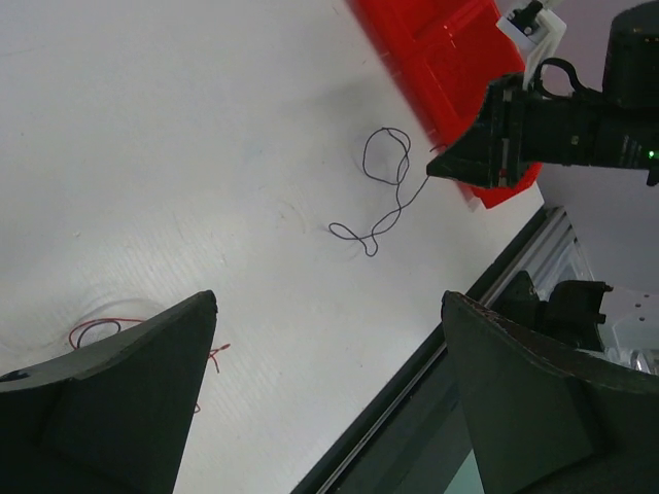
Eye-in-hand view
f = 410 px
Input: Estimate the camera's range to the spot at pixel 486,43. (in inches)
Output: 23.5
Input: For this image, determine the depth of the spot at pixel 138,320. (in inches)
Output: 12.8
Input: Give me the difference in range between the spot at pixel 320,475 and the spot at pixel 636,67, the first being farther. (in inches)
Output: 5.6
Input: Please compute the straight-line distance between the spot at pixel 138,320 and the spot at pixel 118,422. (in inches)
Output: 10.6
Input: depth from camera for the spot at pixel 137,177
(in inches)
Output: 13.4
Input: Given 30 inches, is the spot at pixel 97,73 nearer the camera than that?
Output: Yes.
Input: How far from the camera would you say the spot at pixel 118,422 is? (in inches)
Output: 3.2
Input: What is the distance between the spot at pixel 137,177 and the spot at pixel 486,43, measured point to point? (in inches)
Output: 20.9
